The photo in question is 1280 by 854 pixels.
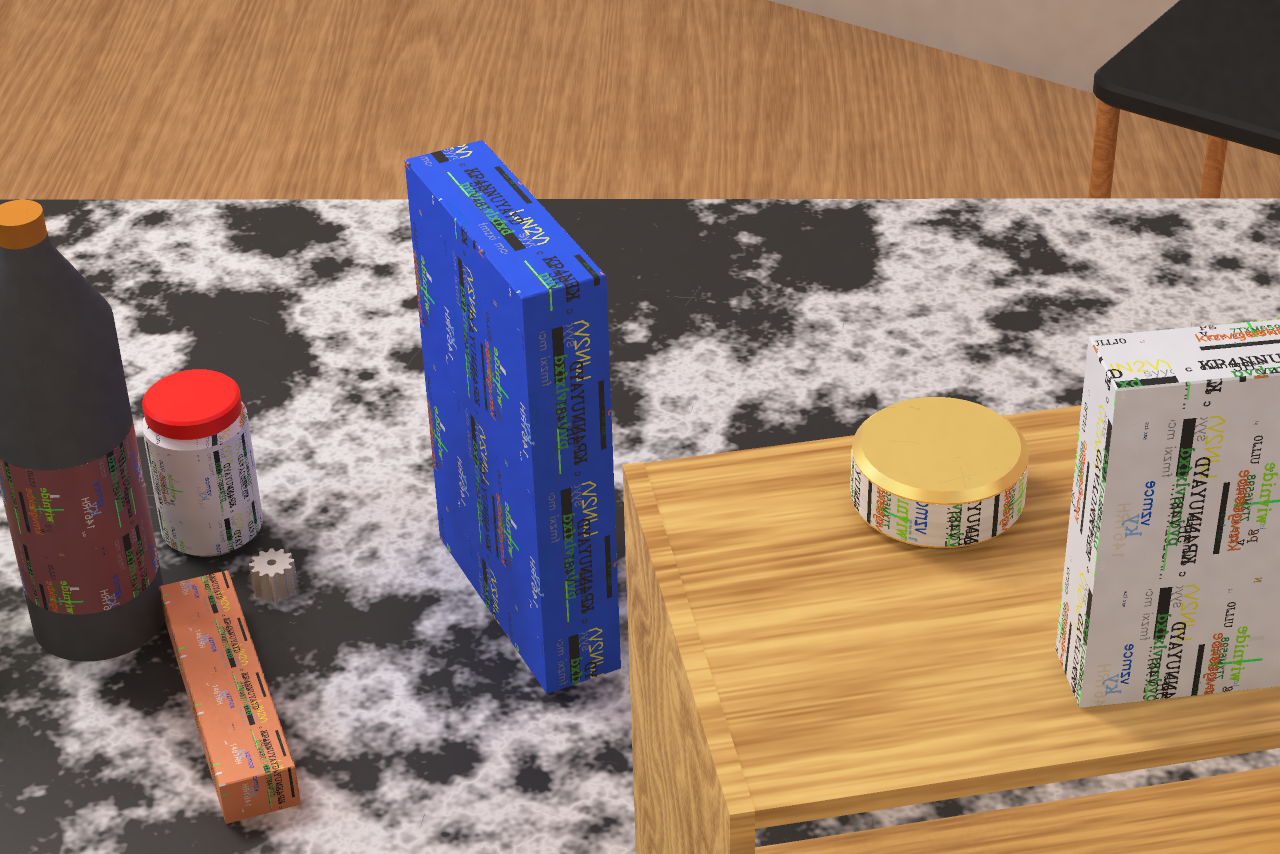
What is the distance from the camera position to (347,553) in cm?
161.1

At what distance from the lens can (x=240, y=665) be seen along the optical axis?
1.472m

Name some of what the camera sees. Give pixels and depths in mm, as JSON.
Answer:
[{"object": "box", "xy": [229, 698], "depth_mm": 1448}]

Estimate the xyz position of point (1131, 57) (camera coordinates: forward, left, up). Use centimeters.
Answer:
(294.3, -61.3, 46.1)

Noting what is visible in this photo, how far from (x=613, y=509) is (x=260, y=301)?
54.4cm

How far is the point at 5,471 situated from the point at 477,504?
294mm

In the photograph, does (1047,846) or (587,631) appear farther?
(587,631)

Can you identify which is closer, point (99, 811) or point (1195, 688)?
point (1195, 688)

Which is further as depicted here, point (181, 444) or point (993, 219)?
point (993, 219)

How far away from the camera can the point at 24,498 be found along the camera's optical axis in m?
1.454

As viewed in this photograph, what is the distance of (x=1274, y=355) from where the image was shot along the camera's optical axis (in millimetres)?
951

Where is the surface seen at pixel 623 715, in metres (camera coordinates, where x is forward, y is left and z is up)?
(1.474, 0.010, -0.180)

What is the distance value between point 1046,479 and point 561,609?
1.282 ft

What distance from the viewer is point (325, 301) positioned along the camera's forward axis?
1869 millimetres

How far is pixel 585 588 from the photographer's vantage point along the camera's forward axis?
4.780 feet

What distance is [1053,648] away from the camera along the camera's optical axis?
1.068 meters

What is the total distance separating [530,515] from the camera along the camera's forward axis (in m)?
1.416

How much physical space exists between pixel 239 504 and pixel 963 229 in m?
0.671
